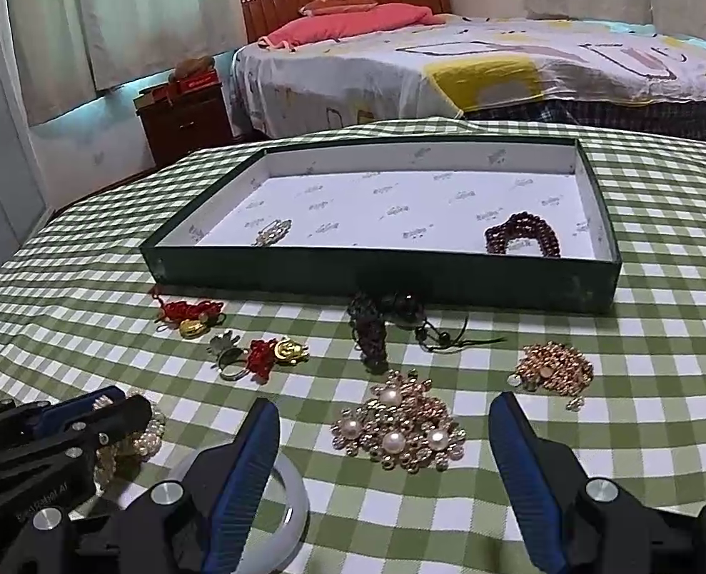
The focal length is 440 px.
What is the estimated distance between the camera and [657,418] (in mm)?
157

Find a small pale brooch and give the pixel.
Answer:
(273, 231)

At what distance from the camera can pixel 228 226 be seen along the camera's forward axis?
394 mm

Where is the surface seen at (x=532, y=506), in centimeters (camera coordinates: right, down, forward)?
(3.6, 4.5, 7.6)

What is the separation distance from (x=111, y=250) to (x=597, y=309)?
0.44 m

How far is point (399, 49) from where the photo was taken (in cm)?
83.8

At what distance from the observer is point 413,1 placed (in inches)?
96.88

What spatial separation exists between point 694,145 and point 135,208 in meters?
0.79

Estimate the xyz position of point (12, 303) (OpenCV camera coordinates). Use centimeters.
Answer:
(-38.3, 1.5, 38.0)

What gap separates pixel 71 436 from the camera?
14.1 centimetres

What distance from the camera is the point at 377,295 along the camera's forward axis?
0.26 meters

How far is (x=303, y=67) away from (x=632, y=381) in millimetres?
1201

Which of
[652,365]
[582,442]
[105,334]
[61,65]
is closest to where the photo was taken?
[582,442]

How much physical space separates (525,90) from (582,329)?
0.59 metres

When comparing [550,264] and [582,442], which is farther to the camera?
[550,264]

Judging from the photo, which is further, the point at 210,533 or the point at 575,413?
the point at 575,413

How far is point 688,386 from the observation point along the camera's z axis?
0.538 feet

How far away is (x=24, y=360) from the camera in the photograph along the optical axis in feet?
0.93

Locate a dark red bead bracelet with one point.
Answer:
(520, 233)
